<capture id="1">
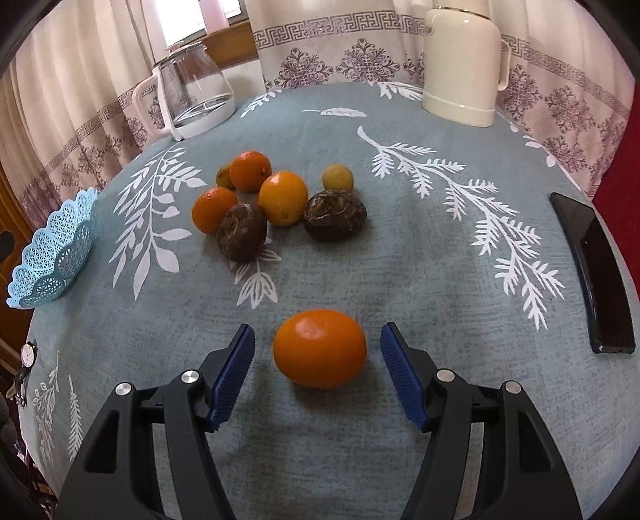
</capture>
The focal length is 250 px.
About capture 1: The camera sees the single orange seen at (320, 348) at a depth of 0.093 m.
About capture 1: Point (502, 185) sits 0.178 m from the camera.
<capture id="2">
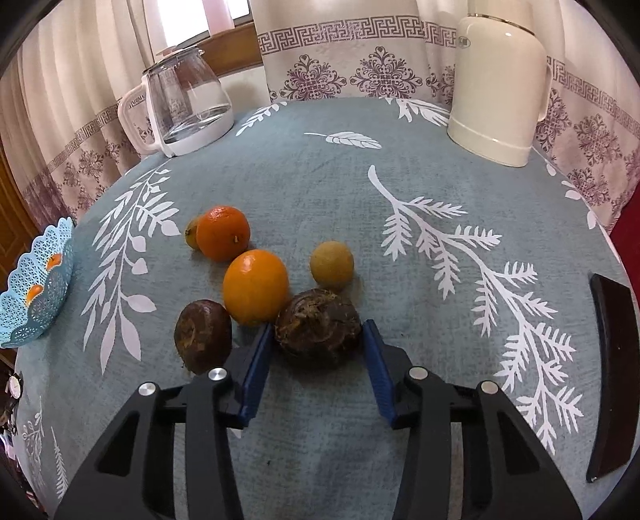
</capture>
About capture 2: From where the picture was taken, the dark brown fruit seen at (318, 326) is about 0.107 m away.
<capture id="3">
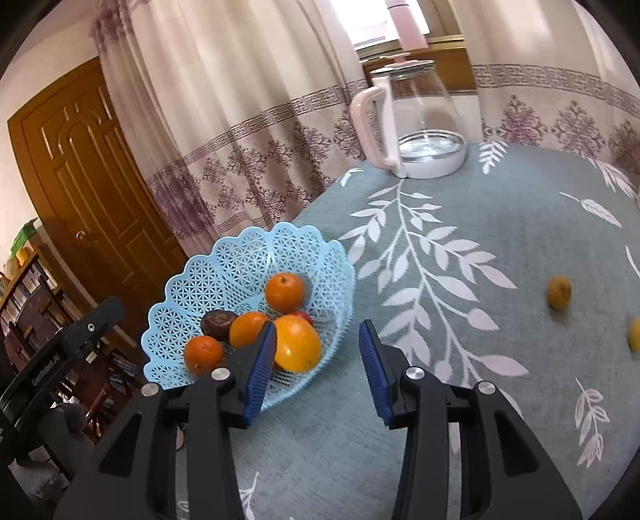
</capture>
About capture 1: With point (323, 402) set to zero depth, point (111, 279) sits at 0.078 m.
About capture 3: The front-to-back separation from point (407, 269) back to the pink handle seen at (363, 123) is 0.070 m.
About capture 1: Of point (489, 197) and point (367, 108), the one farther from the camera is point (367, 108).
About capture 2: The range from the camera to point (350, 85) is 0.413 m.
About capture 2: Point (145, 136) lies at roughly 0.507 m from the camera.
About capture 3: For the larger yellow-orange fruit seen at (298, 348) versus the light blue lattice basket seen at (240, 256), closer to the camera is the larger yellow-orange fruit.
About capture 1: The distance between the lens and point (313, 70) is 0.454 m.
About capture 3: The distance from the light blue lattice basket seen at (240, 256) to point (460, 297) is 0.243 m.
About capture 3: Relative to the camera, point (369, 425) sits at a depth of 0.141 m.
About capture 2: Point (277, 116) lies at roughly 0.366 m from the camera.
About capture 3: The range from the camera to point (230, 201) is 1.150 m.
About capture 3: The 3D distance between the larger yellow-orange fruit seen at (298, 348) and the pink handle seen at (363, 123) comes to 0.304 m.
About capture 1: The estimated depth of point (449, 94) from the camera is 0.253 m.
